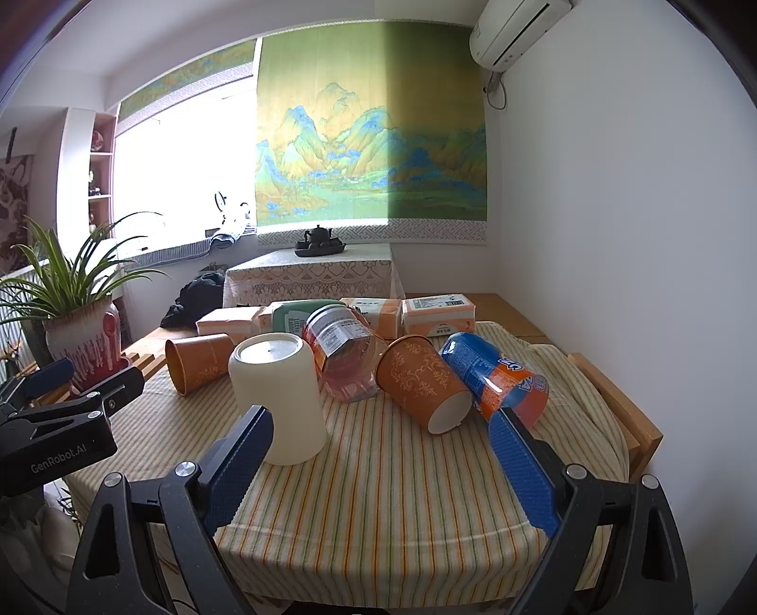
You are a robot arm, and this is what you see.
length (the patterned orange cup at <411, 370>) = 10.1 centimetres
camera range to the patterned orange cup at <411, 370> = 26.8 centimetres
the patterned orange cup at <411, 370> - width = 5.9 centimetres
